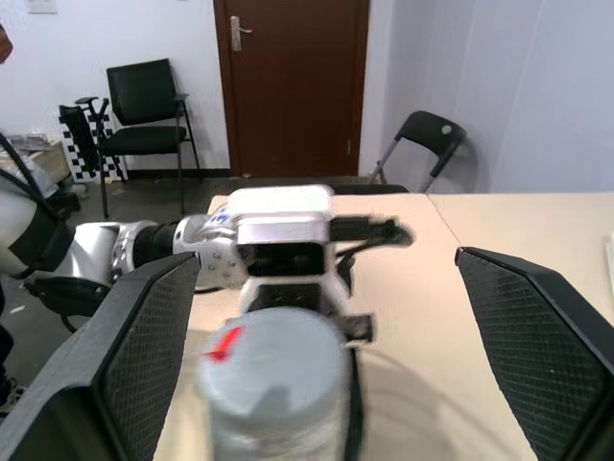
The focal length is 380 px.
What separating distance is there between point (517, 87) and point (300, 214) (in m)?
1.090

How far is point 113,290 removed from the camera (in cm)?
7.8

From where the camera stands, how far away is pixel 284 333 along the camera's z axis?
13.4cm

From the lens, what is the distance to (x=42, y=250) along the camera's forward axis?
0.965ft

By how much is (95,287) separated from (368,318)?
8.90 inches

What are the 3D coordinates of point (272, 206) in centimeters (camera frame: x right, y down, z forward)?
(-1.3, -0.9, 18.7)

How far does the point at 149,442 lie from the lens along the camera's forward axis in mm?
70

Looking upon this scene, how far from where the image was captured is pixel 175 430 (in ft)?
0.991

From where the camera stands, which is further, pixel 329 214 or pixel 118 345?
pixel 329 214

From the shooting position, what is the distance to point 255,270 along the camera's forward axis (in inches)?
7.61

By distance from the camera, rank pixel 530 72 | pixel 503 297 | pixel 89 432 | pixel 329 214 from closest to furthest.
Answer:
pixel 89 432 < pixel 503 297 < pixel 329 214 < pixel 530 72

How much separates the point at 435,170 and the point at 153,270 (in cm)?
128.5

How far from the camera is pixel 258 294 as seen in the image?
19.3 cm

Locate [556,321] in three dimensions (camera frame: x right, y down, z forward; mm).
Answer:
(45, 17, 65)

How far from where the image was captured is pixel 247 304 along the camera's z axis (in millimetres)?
194

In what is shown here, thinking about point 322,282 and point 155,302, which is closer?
point 155,302

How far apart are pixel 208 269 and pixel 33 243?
0.134m

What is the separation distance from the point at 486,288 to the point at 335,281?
11.2 centimetres

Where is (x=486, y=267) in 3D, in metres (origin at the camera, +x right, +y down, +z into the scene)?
(0.044, 0.010, 0.088)

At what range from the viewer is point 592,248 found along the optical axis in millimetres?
539

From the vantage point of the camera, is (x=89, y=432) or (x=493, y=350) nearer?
(x=89, y=432)

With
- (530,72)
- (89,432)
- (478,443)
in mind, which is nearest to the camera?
(89,432)

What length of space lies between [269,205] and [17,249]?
216mm
